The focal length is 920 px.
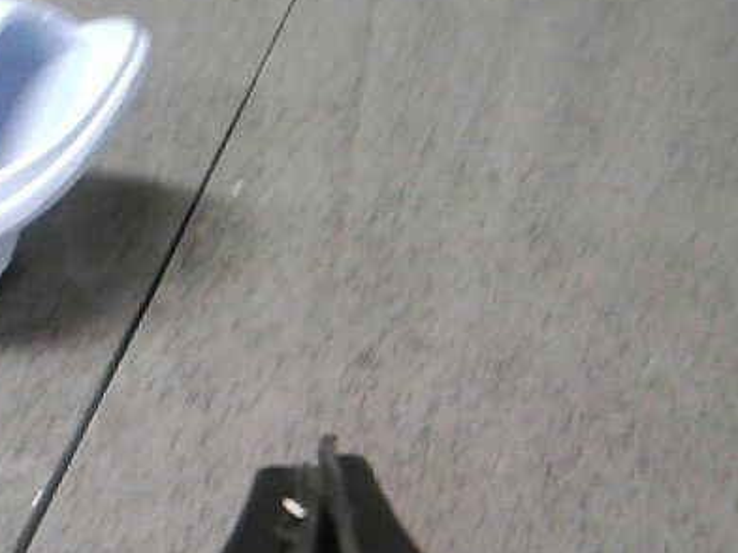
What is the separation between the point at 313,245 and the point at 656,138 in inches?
7.76

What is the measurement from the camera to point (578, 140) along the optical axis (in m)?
0.462

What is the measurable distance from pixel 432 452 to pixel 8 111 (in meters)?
0.183

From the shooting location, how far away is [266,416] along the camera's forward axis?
0.307 m

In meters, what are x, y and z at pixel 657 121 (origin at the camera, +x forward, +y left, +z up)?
(0.483, -0.145, 0.078)

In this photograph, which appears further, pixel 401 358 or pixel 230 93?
pixel 230 93

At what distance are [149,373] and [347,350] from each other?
71mm

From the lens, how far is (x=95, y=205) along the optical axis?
0.377m

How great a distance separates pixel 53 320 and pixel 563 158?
24.9 cm

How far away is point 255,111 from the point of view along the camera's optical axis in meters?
0.446

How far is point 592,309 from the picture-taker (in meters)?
0.370

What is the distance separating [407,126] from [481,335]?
0.464 ft

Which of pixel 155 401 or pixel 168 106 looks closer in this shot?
pixel 155 401

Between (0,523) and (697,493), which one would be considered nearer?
(0,523)

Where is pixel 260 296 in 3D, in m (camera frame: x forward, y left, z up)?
(0.350, 0.041, -0.008)

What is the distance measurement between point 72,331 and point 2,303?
0.030 meters

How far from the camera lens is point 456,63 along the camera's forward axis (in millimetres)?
506

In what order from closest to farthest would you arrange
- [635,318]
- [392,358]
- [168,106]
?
[392,358] → [635,318] → [168,106]

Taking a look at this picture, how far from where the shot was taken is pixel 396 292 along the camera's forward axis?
36.2 cm

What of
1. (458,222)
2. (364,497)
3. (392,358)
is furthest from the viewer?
(458,222)

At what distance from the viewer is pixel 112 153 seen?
406 millimetres

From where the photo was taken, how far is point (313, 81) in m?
0.474

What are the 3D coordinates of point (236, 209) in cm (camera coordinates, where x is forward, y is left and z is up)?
(38.8, 5.6, 2.8)
